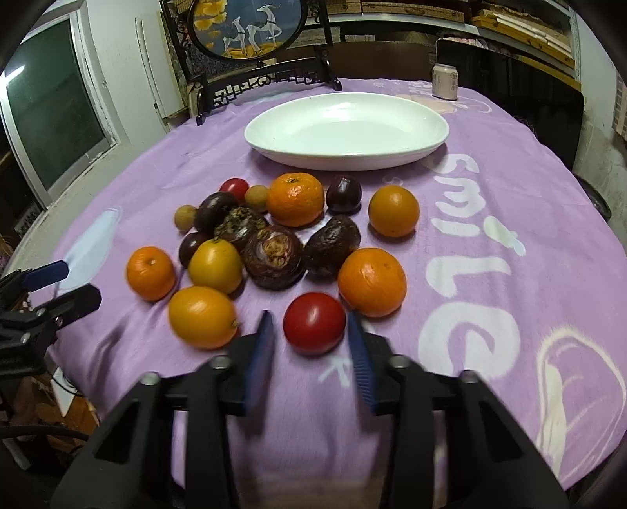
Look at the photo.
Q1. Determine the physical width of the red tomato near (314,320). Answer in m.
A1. 0.029 m

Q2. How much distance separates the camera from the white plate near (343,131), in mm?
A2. 288 mm

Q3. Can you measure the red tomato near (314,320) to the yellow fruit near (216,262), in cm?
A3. 6.9 cm

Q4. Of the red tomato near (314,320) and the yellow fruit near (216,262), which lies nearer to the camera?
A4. the red tomato

